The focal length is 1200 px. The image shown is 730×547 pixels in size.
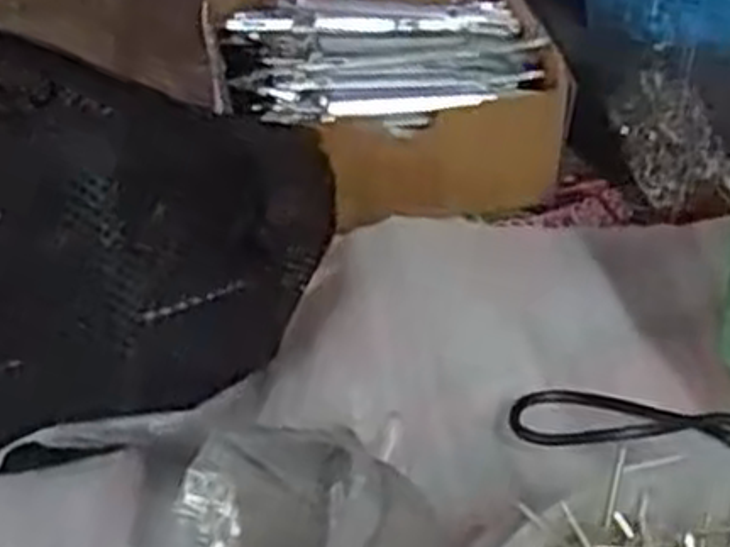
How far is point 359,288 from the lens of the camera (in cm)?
52.5

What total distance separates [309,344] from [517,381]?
8.7 cm

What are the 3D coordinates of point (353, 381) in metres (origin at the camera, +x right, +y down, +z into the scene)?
(-0.003, 0.042, 0.484)

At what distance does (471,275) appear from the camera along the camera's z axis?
537 millimetres

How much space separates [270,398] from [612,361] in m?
0.146

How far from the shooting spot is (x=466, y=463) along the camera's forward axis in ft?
1.505

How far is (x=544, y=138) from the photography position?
0.566 metres

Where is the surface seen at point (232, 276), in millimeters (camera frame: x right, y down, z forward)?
(-50, 1, 477)

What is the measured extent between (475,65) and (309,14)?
8.6cm

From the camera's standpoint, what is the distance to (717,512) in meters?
0.418

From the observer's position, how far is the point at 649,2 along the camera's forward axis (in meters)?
0.646

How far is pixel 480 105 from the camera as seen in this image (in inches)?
21.40

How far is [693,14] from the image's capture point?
25.21 inches

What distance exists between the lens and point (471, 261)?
542mm

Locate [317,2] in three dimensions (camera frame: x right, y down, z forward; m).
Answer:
(-0.023, -0.135, 0.595)
